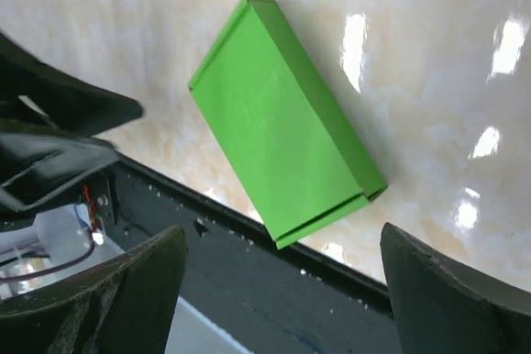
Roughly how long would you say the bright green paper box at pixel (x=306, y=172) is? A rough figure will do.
13 centimetres
